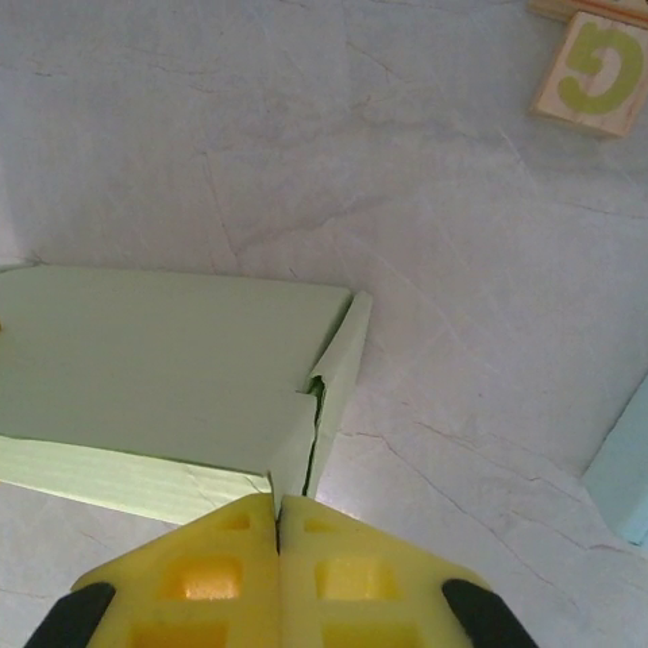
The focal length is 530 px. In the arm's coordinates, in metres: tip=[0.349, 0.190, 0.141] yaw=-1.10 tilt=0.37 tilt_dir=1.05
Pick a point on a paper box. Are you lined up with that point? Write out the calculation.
Paper box: pixel (112, 351)
Spot straight below the gripper: (288, 494)
Gap right in the image ≈ -0.054 m
Gap up in the image ≈ 0.021 m
Image right, in the arm's axes = (cos(yaw), sin(yaw)) = (cos(-1.10), sin(-1.10)) = (0.454, -0.891)
Image up, in the arm's axes = (-sin(yaw), cos(yaw)) = (0.891, 0.454)
Move = gap right × image right + gap up × image up = -0.054 × (0.454, -0.891) + 0.021 × (0.891, 0.454) = (-0.006, 0.058) m
Goal = tip + move = (0.349, 0.190) + (-0.006, 0.058) = (0.343, 0.248) m
Length of the move = √((-0.006)² + 0.058²) = 0.058 m
Lined up (within 0.02 m)? 0.058 ≥ 0.02, so no
